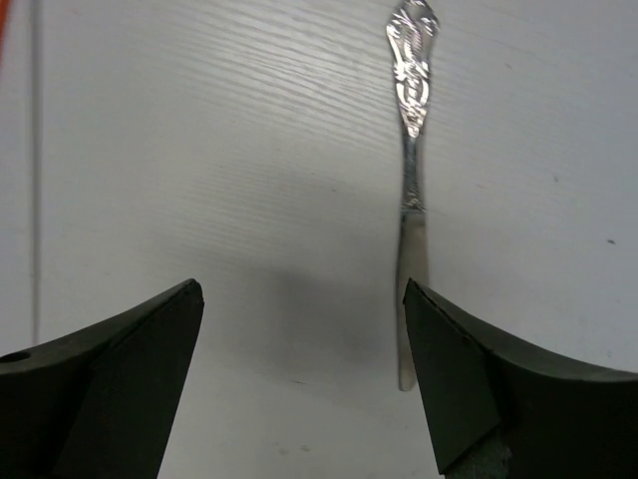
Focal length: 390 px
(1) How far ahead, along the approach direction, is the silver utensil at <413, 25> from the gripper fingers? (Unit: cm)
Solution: 13.9 centimeters
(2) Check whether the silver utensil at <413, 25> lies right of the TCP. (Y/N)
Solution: Y
